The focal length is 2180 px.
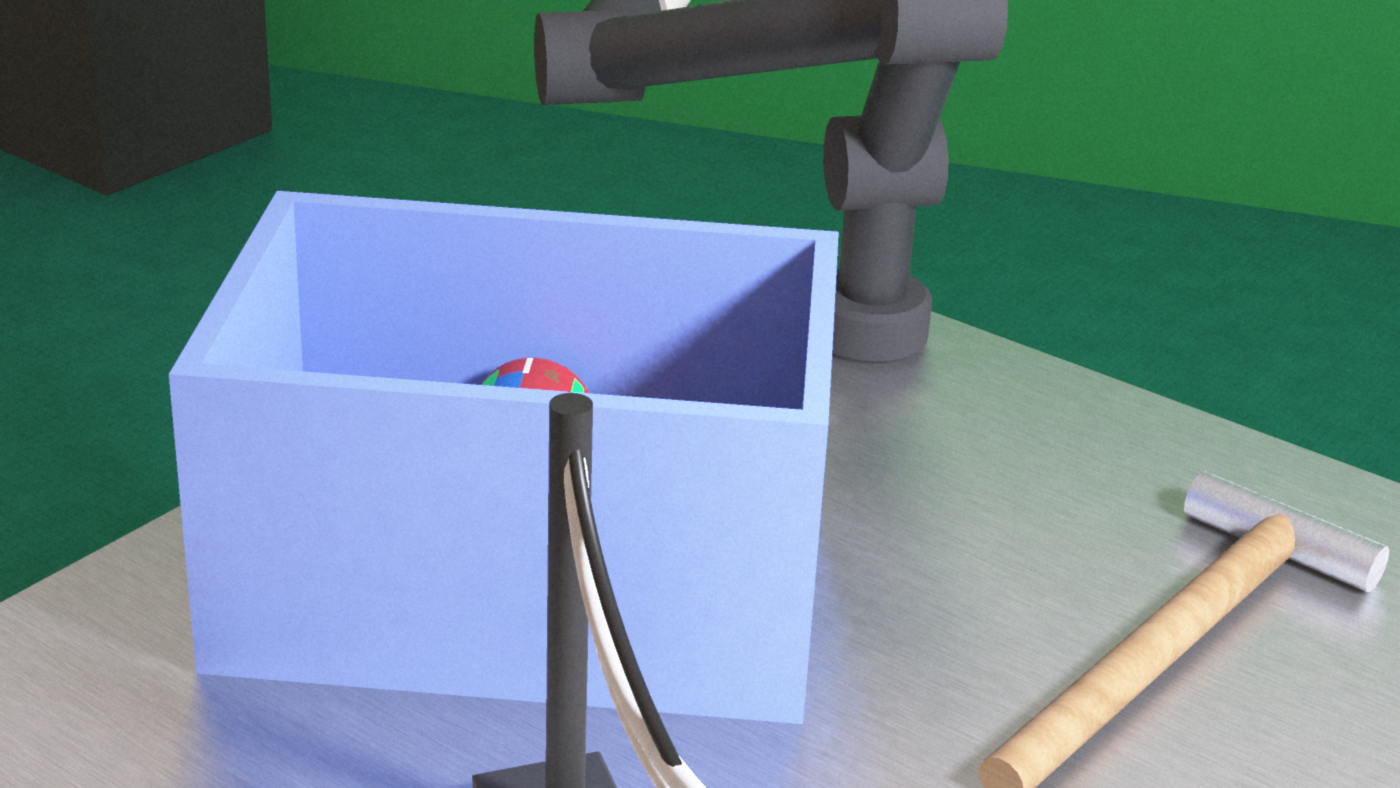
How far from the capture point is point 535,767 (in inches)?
39.45

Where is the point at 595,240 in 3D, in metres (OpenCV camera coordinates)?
(-0.055, -0.081, 1.150)

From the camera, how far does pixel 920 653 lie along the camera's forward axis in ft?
3.659

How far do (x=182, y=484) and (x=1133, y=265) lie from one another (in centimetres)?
270.8

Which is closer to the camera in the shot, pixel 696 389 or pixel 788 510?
pixel 788 510

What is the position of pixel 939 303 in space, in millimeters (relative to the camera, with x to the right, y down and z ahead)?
(374, -141, 3398)

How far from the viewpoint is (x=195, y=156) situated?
3.729m

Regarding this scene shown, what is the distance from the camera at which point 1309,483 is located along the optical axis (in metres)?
1.275

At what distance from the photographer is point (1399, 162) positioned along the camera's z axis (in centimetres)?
366.2

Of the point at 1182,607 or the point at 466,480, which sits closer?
the point at 466,480

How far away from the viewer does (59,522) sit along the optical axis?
2.771m

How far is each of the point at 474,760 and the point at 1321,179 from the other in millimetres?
2974

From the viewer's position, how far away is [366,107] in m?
3.971

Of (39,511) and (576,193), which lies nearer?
(39,511)

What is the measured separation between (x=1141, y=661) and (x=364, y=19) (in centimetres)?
317.7

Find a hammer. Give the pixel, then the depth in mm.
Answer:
[1184,619], 1110 mm

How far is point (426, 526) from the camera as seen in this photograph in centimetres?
102.1

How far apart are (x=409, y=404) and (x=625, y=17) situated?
0.444 m
